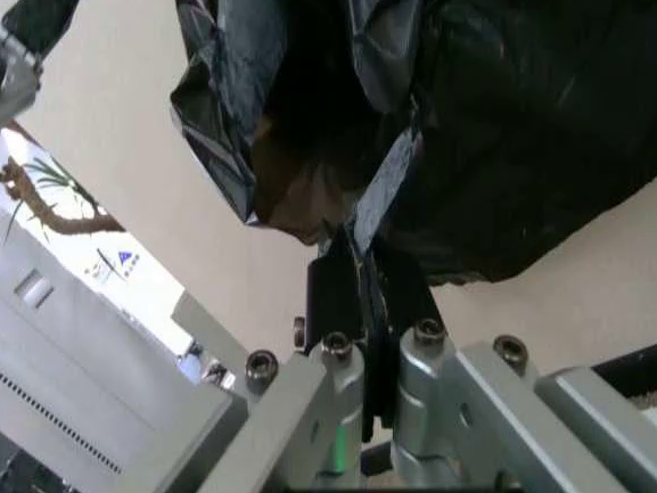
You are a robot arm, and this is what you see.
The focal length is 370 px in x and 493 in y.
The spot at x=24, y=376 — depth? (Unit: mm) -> About 1056 millimeters.
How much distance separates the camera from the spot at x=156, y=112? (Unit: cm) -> The depth is 52.1 centimeters.
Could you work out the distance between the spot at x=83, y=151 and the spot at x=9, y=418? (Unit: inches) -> Roughly 39.1 inches.
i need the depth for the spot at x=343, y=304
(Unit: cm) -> About 10.7 centimeters.
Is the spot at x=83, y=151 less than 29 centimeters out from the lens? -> No
